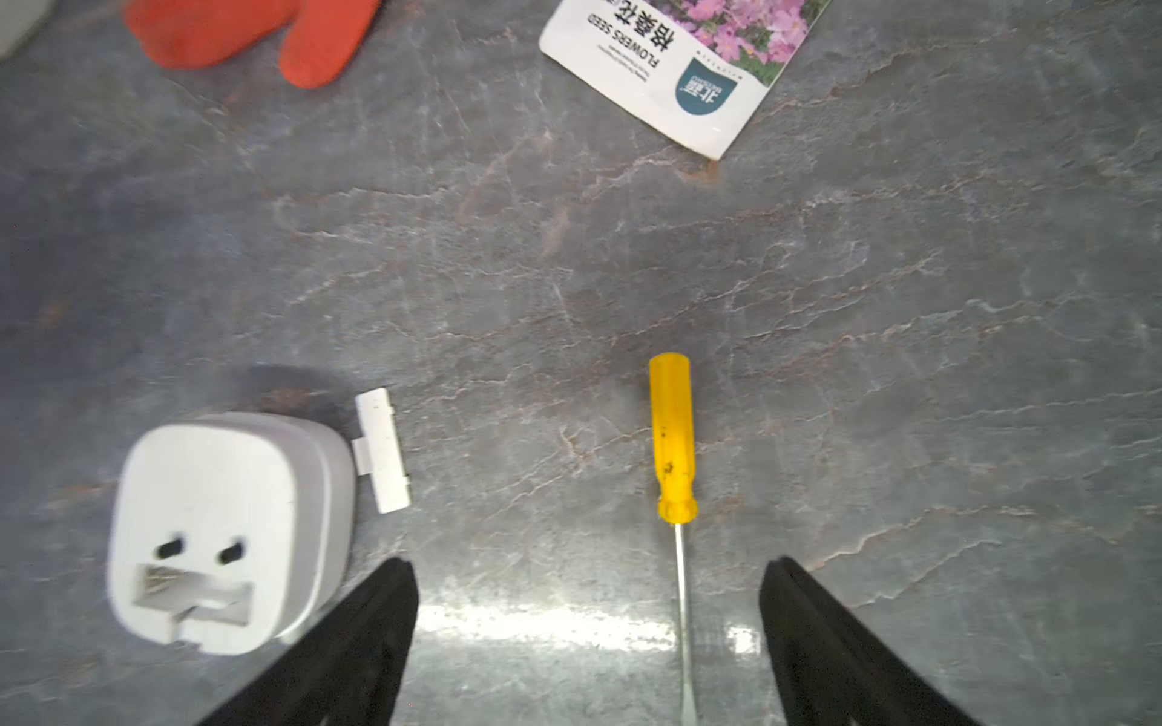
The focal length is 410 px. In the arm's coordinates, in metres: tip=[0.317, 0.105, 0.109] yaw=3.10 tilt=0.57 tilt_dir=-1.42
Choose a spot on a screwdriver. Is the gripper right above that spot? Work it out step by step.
Screwdriver: at (672, 404)
Spot straight below the gripper: (611, 488)
Error right in the picture ≈ 0.026 m
Error up in the picture ≈ 0.037 m
Picture right, in the arm's axes = (cos(yaw), sin(yaw)) = (cos(3.10), sin(3.10)) = (-0.999, 0.042)
Picture up, in the arm's axes = (-sin(yaw), cos(yaw)) = (-0.042, -0.999)
Move = error right * picture right + error up * picture up = 0.026 * (-0.999, 0.042) + 0.037 * (-0.042, -0.999) = (-0.028, -0.036) m
Target = tip + move = (0.317, 0.105) + (-0.028, -0.036) = (0.289, 0.069) m
Length of the move = sqrt((-0.028)^2 + (-0.036)^2) = 0.046 m
Lined up (within 0.02 m)? 0.046 >= 0.02, so no
